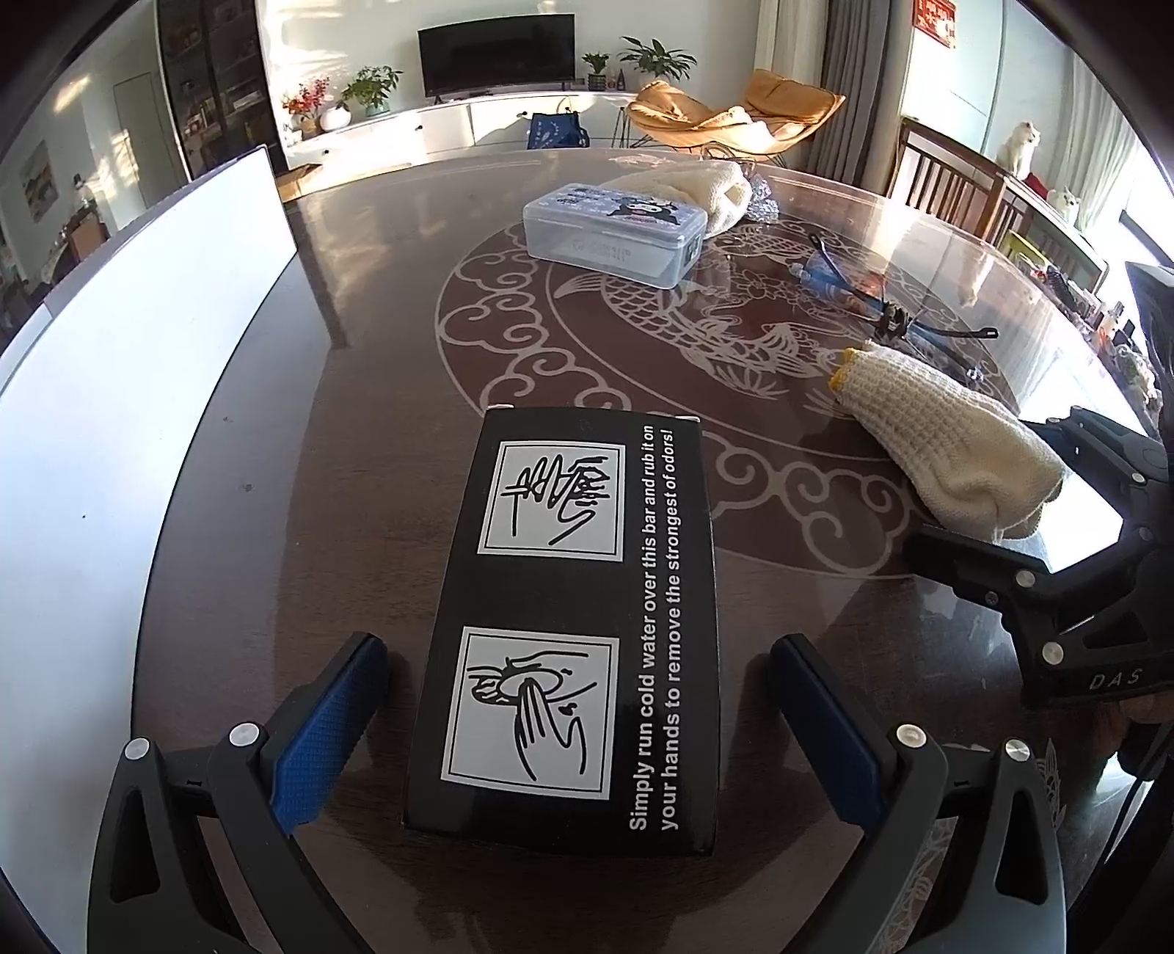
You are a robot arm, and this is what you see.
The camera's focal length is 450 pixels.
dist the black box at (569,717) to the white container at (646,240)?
Around 20.9 centimeters.
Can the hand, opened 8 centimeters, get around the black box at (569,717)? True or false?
true
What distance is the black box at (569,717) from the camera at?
It's 7.6 centimeters away.
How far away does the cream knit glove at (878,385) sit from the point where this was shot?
Close to 13.8 centimeters.
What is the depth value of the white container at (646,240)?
Approximately 19.3 centimeters.
